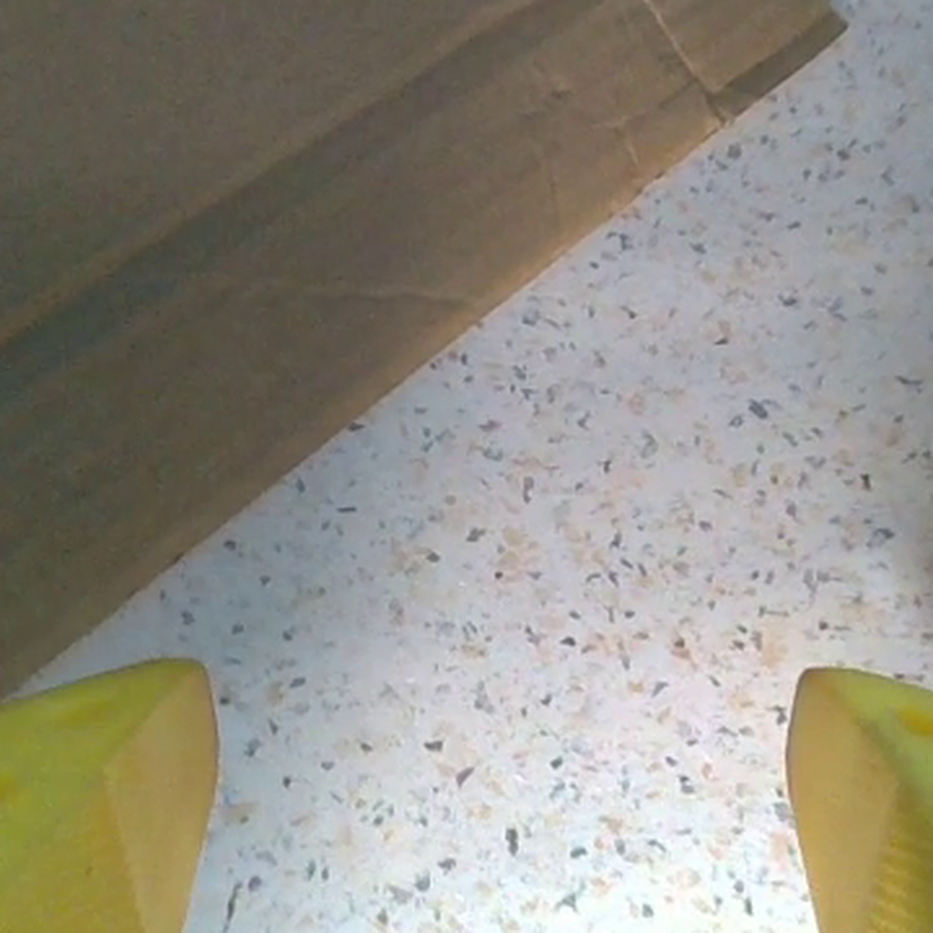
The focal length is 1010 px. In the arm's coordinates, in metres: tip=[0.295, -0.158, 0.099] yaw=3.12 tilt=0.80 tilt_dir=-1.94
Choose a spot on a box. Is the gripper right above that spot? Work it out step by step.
Box: pixel (133, 86)
Going straight down, the gripper lands at: (336, 676)
Gap right in the picture ≈ -0.043 m
Gap up in the picture ≈ 0.103 m
Picture right, in the arm's axes = (cos(yaw), sin(yaw)) = (cos(3.12), sin(3.12)) = (-1.000, 0.022)
Picture up, in the arm's axes = (-sin(yaw), cos(yaw)) = (-0.022, -1.000)
Move = gap right × picture right + gap up × picture up = -0.043 × (-1.000, 0.022) + 0.103 × (-0.022, -1.000) = (0.041, -0.104) m
Goal = tip + move = (0.295, -0.158) + (0.041, -0.104) = (0.336, -0.262) m
Length of the move = √(0.041² + (-0.104)²) = 0.112 m
Lined up (within 0.02 m)? 0.112 ≥ 0.02, so no
